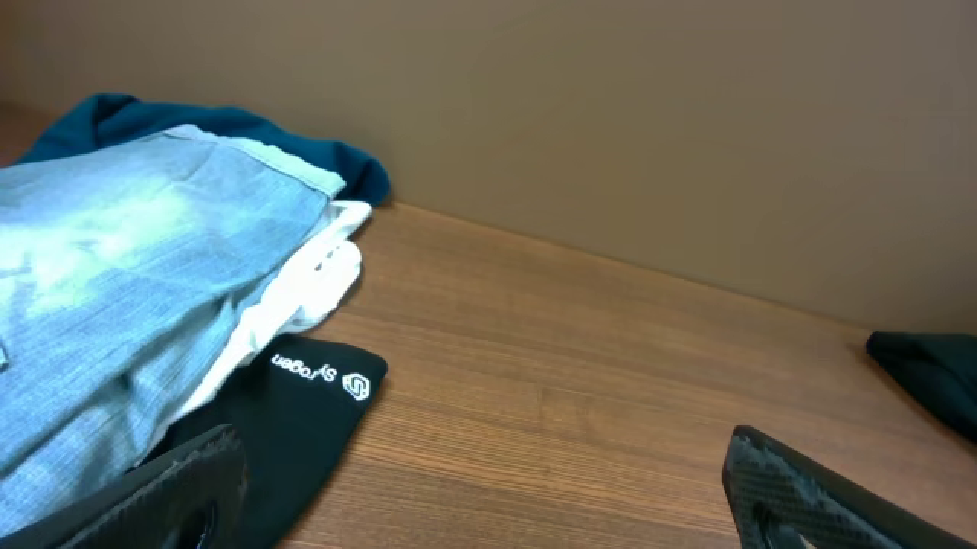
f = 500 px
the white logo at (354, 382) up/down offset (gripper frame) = down by 12.7 cm
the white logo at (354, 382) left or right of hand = left
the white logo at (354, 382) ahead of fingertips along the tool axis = 18.2 cm
